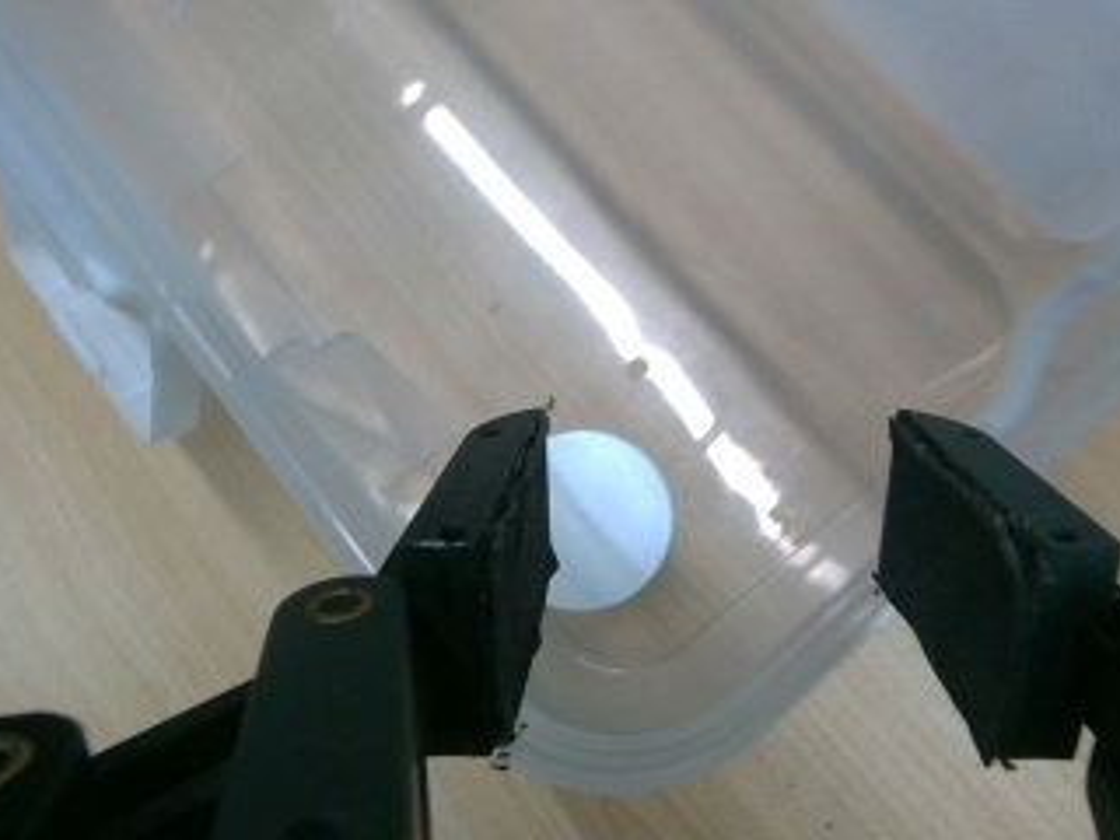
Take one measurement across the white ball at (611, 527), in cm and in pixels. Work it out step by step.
Real span ≈ 4.9 cm
Edges: (609, 434), (613, 602)
Span in pixels = √((613 - 609)² + (602 - 434)²) = 168 px
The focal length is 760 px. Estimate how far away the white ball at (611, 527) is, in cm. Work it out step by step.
Depth = focal length · real span / span in pixels = 760 · 4.9 / 168 = 22.2 cm
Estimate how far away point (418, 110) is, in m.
0.247
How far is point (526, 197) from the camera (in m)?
0.241
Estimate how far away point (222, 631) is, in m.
0.215
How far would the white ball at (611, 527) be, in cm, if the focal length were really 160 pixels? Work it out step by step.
Depth = focal length · real span / span in pixels = 160 · 4.9 / 168 = 4.7 cm
